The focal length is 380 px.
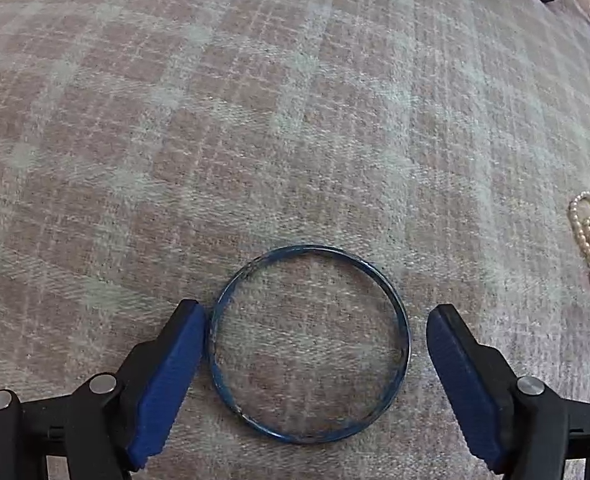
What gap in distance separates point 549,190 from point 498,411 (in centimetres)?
15.6

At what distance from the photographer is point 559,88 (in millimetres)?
210

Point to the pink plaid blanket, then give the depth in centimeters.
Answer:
(95, 96), 13.0 centimeters

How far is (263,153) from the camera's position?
140 mm

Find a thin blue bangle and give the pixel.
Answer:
[308, 343]

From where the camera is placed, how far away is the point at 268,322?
0.124m

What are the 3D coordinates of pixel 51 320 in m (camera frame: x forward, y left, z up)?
(0.107, 0.081, -0.028)

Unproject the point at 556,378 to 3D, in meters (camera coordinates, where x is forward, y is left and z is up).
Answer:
(0.143, -0.122, -0.069)

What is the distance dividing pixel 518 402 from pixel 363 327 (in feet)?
0.221

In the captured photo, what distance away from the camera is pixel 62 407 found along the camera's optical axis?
0.233 feet

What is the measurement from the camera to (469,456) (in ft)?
0.412

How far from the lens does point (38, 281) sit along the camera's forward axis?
0.109m

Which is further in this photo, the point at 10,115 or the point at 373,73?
the point at 373,73

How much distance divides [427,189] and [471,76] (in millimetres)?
88

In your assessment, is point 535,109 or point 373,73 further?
point 535,109

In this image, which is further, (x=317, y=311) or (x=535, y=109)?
(x=535, y=109)

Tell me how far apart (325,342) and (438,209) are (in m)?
0.073

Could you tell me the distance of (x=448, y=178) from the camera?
0.158 meters

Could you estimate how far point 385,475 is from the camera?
0.118m
